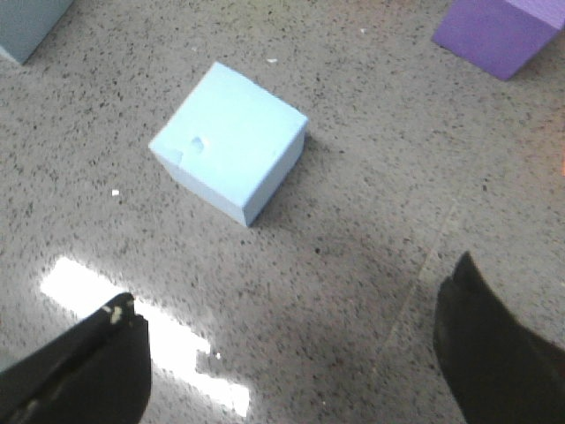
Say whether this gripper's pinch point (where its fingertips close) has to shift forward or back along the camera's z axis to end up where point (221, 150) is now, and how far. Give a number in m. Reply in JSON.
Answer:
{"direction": "forward", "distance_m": 0.105}

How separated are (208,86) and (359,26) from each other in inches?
5.49

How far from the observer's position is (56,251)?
0.873ft

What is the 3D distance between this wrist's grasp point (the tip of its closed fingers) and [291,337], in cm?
15.0

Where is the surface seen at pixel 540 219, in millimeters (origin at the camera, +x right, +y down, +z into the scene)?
(167, 11, 281)

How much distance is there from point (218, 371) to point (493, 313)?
192mm

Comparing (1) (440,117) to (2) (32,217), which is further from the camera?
(1) (440,117)

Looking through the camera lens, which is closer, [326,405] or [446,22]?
[326,405]

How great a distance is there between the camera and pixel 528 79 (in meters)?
0.30

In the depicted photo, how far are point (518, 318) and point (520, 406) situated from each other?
0.21 metres

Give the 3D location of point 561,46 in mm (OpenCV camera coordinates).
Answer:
(200, -111, 312)

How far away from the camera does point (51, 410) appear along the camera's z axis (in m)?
0.07

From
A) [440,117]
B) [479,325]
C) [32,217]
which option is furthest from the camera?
[440,117]

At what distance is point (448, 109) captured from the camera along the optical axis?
0.976 feet

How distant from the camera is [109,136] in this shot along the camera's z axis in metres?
0.28

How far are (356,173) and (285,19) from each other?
0.12 metres

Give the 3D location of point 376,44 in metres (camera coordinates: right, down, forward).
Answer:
(0.068, -0.110, 0.307)

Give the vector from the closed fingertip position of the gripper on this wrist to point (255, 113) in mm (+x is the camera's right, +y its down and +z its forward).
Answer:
(-16, -78, 110)

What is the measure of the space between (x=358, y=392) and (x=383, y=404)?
15 mm

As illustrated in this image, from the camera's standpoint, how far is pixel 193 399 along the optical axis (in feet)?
0.81

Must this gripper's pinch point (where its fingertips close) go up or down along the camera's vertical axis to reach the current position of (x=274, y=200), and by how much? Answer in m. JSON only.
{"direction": "up", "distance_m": 0.033}

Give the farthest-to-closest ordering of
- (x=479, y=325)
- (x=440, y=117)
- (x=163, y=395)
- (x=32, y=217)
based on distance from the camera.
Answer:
(x=440, y=117) > (x=32, y=217) > (x=163, y=395) > (x=479, y=325)

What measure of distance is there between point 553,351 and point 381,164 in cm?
21.3

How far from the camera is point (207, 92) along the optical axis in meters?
0.23

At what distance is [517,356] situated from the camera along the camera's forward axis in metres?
0.08

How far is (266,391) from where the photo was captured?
0.822 feet

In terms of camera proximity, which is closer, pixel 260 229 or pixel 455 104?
pixel 260 229
